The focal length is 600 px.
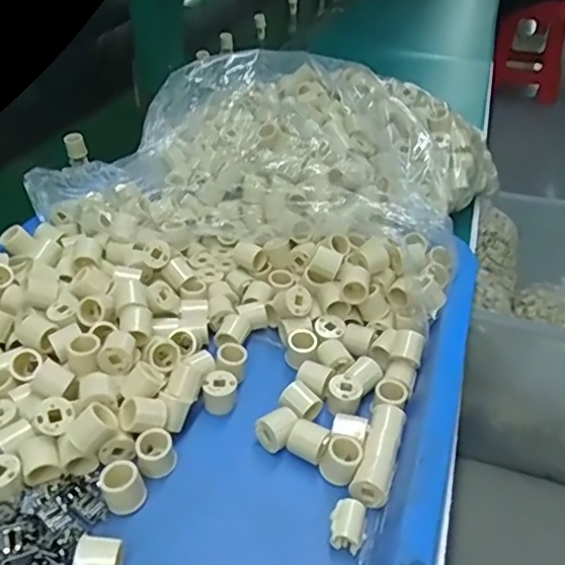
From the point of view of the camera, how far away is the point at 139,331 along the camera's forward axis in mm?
370

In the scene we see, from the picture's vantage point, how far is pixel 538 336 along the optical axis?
102.2cm

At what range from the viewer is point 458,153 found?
1.747 ft

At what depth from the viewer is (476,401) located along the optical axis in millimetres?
1145

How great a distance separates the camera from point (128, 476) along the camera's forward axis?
11.92 inches

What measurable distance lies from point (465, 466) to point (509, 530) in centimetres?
13.8

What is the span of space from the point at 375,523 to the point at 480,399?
2.962 feet

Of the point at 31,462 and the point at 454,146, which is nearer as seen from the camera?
the point at 31,462

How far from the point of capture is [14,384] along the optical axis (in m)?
0.352

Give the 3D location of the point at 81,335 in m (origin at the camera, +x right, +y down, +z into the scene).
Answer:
(-0.120, 0.032, 0.359)

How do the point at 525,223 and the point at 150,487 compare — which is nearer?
the point at 150,487

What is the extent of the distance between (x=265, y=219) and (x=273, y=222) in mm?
10

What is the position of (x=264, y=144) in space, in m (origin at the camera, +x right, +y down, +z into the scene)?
(-0.015, -0.120, 0.523)

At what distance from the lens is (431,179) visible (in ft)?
1.662

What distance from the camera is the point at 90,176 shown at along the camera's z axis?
484 mm

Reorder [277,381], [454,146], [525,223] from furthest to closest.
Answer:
[525,223]
[454,146]
[277,381]

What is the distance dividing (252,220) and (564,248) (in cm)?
110.4

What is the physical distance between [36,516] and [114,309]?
0.439 feet

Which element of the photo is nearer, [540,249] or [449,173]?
[449,173]

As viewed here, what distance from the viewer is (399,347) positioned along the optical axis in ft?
1.249

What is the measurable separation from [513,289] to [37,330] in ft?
3.912

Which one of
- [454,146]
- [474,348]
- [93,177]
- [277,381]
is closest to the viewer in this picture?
[277,381]

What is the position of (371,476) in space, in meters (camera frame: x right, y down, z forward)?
(0.045, 0.099, 0.308)
